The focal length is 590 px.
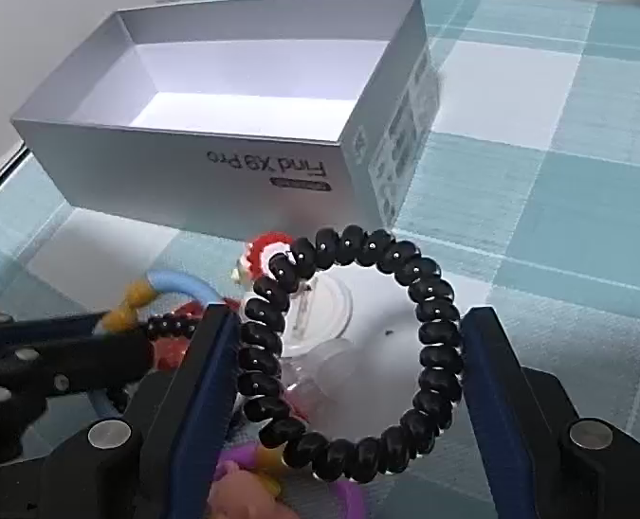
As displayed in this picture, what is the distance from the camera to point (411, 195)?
242 mm

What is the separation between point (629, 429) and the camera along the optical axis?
6.18 inches

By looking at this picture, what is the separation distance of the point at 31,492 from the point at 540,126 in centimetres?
24.0

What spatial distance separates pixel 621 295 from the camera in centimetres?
18.4

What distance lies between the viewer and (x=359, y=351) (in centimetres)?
20.4

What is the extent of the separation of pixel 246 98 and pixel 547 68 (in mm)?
162

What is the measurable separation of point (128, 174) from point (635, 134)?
223mm

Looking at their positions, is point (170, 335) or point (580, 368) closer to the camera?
point (580, 368)

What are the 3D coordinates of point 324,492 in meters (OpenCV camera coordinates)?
(0.001, 0.074, 0.176)

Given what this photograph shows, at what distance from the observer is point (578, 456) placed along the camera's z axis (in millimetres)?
71

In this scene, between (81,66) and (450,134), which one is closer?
(450,134)

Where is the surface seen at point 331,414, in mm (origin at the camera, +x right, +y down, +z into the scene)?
(3, 52, 192)

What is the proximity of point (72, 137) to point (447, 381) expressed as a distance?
202 millimetres

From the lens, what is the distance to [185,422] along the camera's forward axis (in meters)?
0.086

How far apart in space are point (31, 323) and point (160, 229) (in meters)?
0.096

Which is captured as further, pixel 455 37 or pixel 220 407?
pixel 455 37

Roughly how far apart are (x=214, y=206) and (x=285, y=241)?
0.131 feet

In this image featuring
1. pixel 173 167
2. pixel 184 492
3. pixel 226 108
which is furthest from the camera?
pixel 226 108

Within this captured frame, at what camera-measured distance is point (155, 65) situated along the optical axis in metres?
0.325

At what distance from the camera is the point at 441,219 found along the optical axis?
0.753 feet

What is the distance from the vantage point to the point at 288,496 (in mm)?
178

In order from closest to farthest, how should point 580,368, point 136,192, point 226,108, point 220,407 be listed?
point 220,407 → point 580,368 → point 136,192 → point 226,108

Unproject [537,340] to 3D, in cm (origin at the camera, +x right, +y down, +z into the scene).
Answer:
(7.2, 2.9, 18.6)
